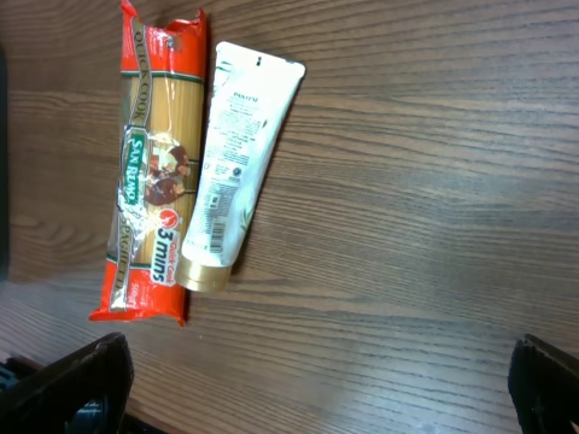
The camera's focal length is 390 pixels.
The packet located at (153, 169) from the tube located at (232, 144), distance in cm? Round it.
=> It's about 9 centimetres.
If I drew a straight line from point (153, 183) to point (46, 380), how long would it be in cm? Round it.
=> Roughly 32 centimetres.
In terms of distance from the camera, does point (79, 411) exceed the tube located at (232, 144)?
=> Nope.
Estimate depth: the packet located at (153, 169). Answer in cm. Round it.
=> The packet located at (153, 169) sits about 37 centimetres away.
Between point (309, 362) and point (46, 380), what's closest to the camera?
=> Point (46, 380) is the nearer one.
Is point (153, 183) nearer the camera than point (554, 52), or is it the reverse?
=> Point (554, 52).
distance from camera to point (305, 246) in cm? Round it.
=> About 35 centimetres from the camera.
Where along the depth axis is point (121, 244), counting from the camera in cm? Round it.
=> Roughly 38 centimetres from the viewpoint.
